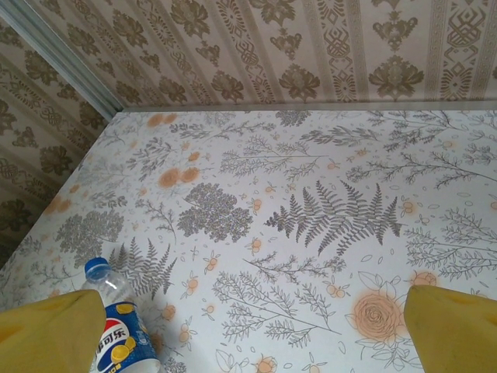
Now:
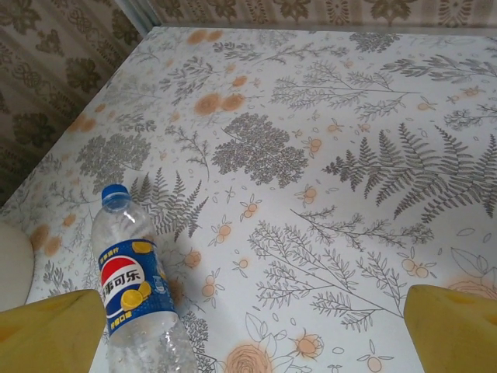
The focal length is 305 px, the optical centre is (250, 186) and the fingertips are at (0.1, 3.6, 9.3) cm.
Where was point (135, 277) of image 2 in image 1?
[121, 334]
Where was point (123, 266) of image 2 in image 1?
[110, 327]
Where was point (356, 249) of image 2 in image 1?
[293, 283]
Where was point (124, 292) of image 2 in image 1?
[113, 348]
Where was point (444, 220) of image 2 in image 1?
[352, 251]
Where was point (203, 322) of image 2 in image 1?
[181, 364]
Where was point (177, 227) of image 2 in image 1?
[153, 287]
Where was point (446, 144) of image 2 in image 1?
[348, 193]
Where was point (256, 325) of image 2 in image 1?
[225, 358]
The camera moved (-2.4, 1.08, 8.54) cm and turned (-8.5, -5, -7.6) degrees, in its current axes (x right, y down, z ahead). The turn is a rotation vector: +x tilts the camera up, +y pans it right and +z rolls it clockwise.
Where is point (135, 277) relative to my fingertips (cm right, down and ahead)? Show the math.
Match in image 1: (121, 334)
Lens distortion: small, but the shift is too small to rely on once the turn is undone
Depth by eye ≈ 26.2 cm
Right of the camera = (x - centre x) * depth / focal length = (135 - 250) * 26.2 / 305 = -9.9 cm
Down from the camera = (y - centre y) * depth / focal length = (277 - 186) * 26.2 / 305 = 7.8 cm
From the fingertips = (right, down, depth) - fingertips = (-9.9, 7.8, 26.2) - (0.1, 3.6, 9.3) = (-10.0, 4.2, 16.9) cm
Between the fingers? no
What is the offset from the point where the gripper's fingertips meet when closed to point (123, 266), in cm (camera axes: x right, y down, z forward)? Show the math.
Match in image 1: (110, 327)
Lens distortion: small, but the shift is too small to rely on once the turn is undone
Depth by eye ≈ 26.7 cm
Right of the camera ≈ -11.3 cm
Down from the camera ≈ 7.1 cm
From the fingertips = (right, down, depth) - fingertips = (-11.3, 7.1, 26.7) - (0.1, 3.6, 9.3) = (-11.4, 3.5, 17.4) cm
Between the fingers? no
